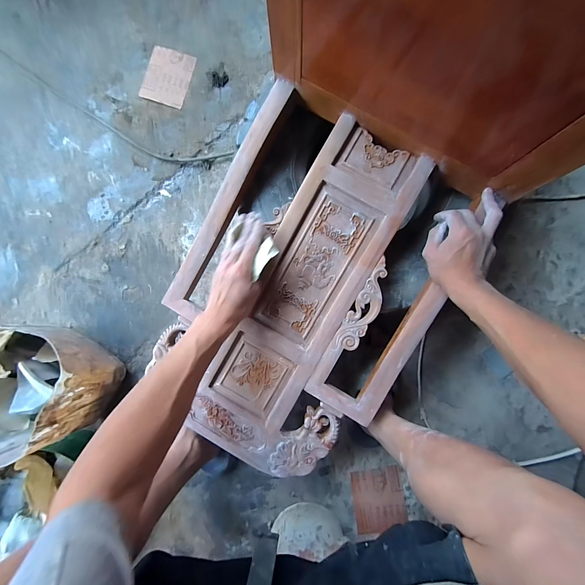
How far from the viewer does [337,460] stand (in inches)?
24.39

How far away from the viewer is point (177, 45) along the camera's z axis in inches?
26.56

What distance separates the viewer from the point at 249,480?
0.62m

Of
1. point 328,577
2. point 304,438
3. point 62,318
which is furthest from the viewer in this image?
point 62,318

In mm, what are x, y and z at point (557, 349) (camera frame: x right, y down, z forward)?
(264, 57, 270)

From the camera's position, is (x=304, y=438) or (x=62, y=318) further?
(x=62, y=318)

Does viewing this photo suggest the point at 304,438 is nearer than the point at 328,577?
No

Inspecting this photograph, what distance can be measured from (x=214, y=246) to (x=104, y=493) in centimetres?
36.2

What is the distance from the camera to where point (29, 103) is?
26.45 inches

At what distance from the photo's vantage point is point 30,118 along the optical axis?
670 millimetres

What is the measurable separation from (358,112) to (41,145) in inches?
30.20

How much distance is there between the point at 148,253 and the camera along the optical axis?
0.67 metres

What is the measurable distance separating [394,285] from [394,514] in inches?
20.57

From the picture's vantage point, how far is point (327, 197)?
0.45 m

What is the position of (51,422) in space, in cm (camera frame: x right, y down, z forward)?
(-41.7, 22.4, 46.8)

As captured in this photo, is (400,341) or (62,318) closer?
(400,341)

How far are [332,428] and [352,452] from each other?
20.8cm

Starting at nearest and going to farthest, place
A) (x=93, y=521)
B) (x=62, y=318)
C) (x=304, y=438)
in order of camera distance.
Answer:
(x=93, y=521) → (x=304, y=438) → (x=62, y=318)

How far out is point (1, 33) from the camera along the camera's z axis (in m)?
0.67

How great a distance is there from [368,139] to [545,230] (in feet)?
1.61

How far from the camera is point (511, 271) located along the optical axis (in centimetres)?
62.8

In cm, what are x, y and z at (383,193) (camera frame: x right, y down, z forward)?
(14.9, -16.2, 44.3)

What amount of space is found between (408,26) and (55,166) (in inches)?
32.57
